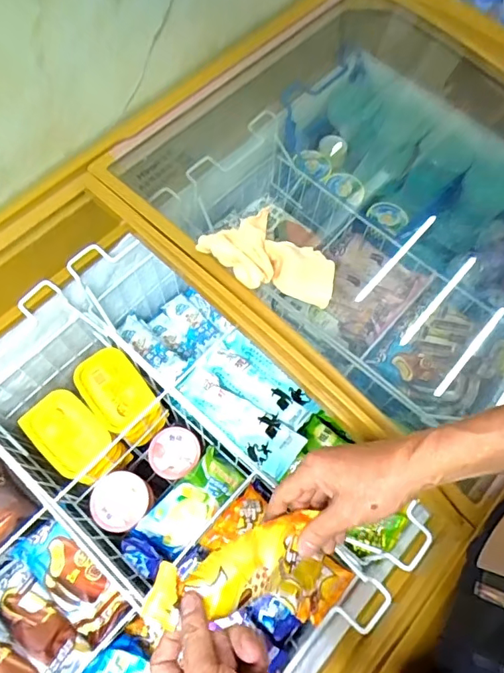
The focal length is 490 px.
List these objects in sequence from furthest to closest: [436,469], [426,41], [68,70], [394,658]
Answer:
[426,41] > [68,70] > [394,658] > [436,469]

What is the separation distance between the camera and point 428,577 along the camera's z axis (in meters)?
0.52

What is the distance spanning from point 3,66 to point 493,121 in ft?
2.29

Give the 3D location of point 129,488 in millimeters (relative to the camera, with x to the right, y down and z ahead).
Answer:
(-181, 224, 725)

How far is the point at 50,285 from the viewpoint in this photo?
0.64 meters

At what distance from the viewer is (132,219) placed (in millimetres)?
572

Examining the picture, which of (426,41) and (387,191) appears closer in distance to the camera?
(426,41)

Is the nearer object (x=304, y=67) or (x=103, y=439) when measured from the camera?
(x=103, y=439)

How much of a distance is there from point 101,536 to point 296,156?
68.2 cm

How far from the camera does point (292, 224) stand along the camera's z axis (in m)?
0.83

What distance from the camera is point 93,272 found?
2.320ft

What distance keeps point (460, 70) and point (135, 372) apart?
0.68 metres

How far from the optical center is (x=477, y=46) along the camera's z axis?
71.7cm

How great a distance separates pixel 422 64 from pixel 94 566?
92.1cm

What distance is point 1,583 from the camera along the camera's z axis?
666mm

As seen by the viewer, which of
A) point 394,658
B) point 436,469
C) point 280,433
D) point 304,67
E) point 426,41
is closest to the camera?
point 436,469

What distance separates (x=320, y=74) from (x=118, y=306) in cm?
55.3

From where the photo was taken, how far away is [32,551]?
647 mm

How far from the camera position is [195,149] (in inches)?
43.59

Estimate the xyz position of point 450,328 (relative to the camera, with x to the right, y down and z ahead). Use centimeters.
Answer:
(32.1, -1.3, 79.0)

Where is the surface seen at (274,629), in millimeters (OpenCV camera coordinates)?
(30, 385, 644)

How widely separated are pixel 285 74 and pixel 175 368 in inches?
22.03
